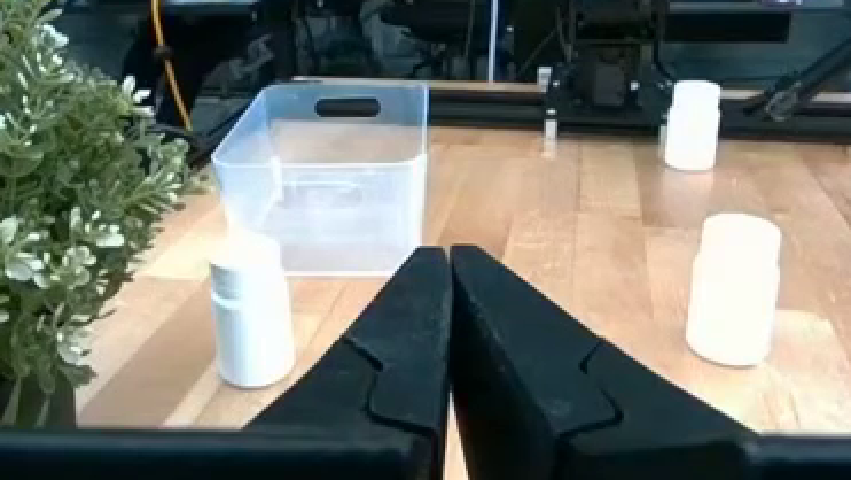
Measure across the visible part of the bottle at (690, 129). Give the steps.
Physical size ≈ 7.6 cm
Edges: (690, 81), (690, 171)
Size in the image = 171 - 81 = 90 px
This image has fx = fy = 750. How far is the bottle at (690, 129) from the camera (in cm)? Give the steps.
Distance from the camera = focal length · physical size / size in the image = 750 · 7.6 / 90 = 63.3 cm
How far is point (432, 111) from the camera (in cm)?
78.5
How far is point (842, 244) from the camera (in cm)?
49.8
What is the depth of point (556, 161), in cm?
66.1
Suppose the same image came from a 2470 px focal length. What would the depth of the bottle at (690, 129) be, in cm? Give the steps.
Distance from the camera = focal length · physical size / size in the image = 2470 · 7.6 / 90 = 208.6 cm
